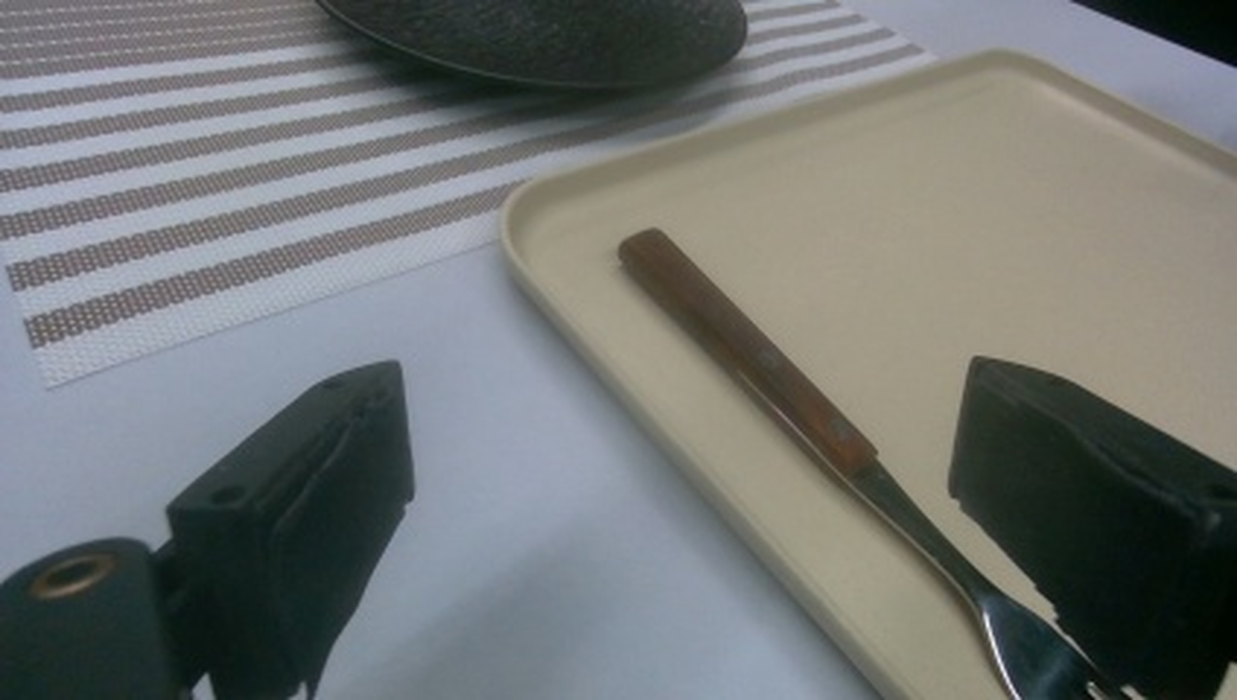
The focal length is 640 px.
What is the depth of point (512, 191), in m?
0.232
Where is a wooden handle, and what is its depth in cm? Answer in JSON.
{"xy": [657, 266], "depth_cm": 20.0}
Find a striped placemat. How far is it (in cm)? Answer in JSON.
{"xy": [246, 167], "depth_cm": 21.7}
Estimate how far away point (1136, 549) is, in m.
0.064
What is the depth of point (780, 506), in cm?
16.3
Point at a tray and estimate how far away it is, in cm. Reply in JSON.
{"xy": [961, 211], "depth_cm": 27.3}
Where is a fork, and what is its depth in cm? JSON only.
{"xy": [1045, 672], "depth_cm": 14.1}
